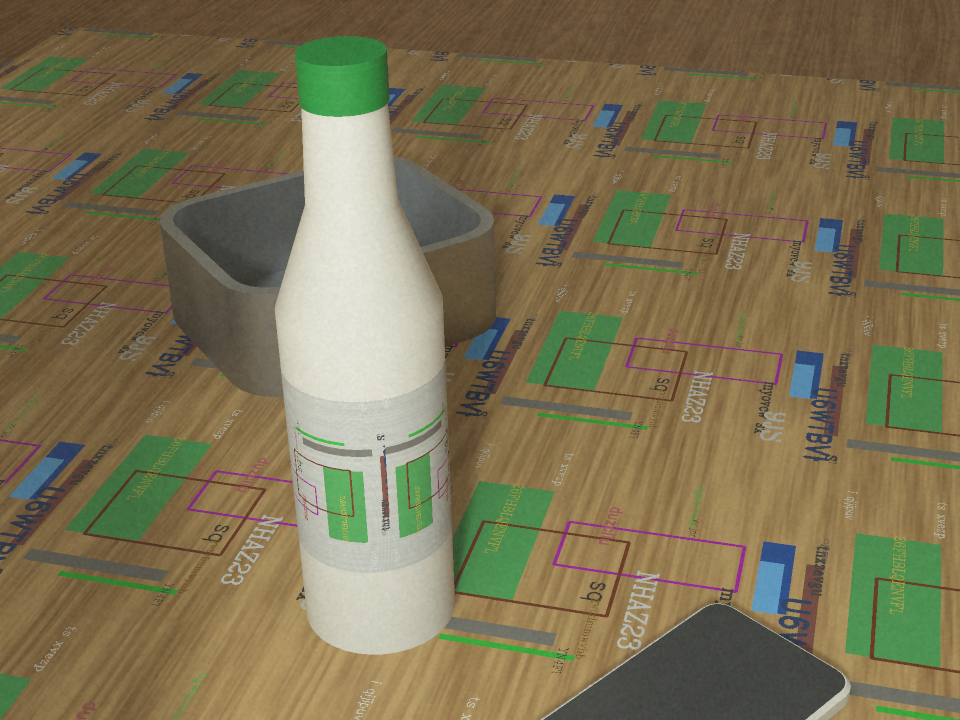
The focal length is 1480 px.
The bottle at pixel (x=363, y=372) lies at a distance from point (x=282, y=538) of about 155 mm.
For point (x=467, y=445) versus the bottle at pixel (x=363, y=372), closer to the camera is the bottle at pixel (x=363, y=372).
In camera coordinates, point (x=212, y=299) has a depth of 737 mm.
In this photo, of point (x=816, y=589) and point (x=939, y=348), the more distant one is point (x=939, y=348).
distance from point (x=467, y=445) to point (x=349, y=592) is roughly 153 mm
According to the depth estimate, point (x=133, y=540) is 637 mm from the camera.
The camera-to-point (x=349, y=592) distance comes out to 557 mm.
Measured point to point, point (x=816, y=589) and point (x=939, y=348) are 217 mm apart.
